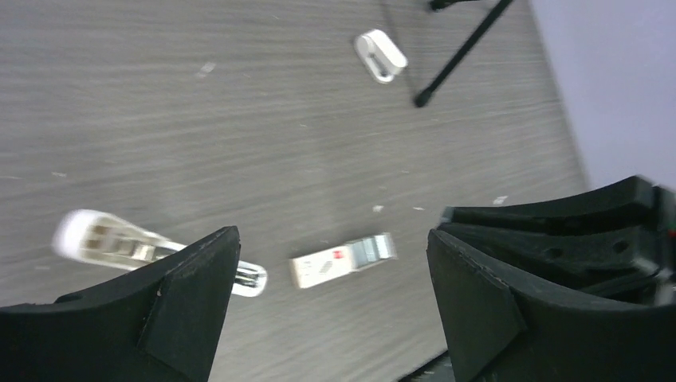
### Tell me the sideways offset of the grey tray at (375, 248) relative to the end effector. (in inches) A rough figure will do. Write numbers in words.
Two inches to the right

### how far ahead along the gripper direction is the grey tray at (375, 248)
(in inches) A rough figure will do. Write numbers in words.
Five inches

